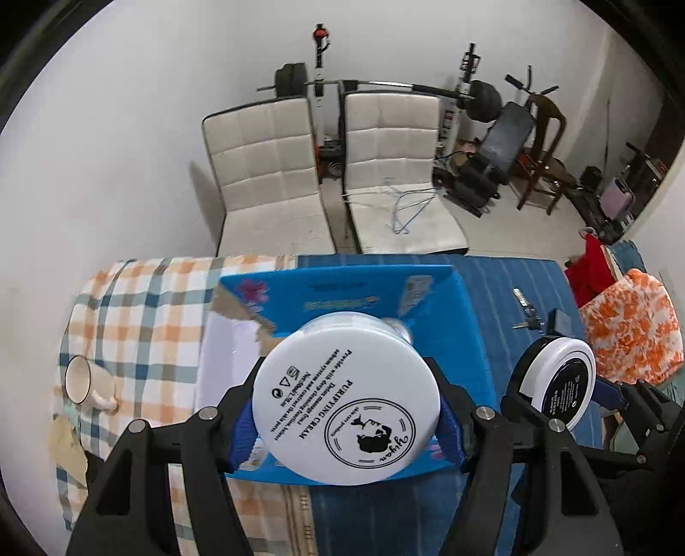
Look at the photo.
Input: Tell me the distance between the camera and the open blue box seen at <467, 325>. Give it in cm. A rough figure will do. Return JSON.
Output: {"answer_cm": 31}
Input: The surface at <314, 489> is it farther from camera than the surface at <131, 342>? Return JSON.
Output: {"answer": false}
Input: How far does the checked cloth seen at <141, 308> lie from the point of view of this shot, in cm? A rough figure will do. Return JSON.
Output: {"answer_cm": 41}
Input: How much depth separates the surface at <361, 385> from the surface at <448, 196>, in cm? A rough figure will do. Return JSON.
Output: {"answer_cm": 161}
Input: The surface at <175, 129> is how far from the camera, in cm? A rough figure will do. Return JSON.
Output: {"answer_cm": 71}
